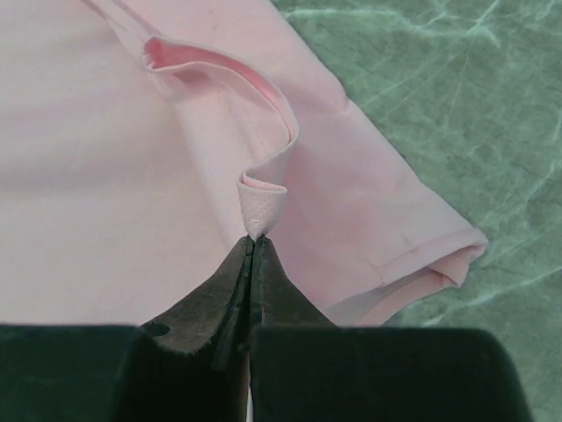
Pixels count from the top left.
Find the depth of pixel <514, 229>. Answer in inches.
Approximately 11.5 in
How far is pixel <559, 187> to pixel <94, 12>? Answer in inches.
Approximately 12.6 in
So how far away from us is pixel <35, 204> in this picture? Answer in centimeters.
Approximately 26.1 cm
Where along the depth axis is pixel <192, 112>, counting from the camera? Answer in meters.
Approximately 0.260 m
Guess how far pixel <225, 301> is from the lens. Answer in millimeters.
Approximately 92 mm
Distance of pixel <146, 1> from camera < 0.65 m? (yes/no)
Yes
